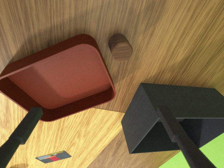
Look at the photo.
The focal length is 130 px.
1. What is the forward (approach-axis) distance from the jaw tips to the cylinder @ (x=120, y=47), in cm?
approx. 5.7 centimetres
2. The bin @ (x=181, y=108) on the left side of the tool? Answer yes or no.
no
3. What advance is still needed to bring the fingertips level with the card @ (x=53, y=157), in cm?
approx. 13.6 centimetres
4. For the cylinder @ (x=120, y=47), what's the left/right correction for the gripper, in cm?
right: 2.2 centimetres
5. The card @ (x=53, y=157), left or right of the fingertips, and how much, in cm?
left: 14.5 centimetres
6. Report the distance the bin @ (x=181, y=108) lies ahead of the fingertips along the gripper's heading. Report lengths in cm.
approx. 6.5 centimetres
